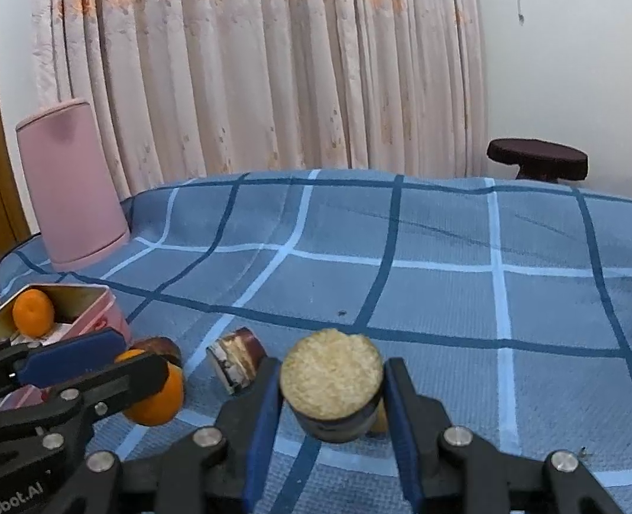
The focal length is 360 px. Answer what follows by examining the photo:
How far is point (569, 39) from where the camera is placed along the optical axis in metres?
1.571

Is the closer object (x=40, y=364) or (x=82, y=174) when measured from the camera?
(x=40, y=364)

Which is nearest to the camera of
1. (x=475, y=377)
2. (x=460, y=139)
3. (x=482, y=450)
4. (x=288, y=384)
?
(x=482, y=450)

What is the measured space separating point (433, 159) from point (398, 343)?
2.002m

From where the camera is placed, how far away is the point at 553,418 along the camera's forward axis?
0.511 ft

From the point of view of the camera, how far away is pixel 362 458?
0.162 m

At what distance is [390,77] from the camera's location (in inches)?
63.08

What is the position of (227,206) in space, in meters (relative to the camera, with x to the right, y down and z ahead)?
(-0.114, -0.065, 0.453)

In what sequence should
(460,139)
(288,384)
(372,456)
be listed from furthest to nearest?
(460,139) > (372,456) > (288,384)

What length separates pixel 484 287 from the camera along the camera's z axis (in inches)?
11.00

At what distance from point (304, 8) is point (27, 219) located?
4.166 ft

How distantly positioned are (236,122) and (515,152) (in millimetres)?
1415

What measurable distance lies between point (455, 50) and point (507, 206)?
2042 millimetres

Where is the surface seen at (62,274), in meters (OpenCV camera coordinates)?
(-0.358, 0.019, 0.421)

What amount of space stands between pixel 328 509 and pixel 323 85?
1.454 metres

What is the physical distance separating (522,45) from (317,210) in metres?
2.395

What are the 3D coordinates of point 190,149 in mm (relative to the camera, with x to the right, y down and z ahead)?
(-416, -356, 1111)

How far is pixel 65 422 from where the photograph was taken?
85mm

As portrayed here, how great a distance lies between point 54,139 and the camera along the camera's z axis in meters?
0.363

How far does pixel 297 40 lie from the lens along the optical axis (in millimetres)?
1267

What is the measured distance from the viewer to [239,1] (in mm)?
1061

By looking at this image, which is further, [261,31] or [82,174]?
[261,31]

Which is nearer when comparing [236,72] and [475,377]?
[475,377]
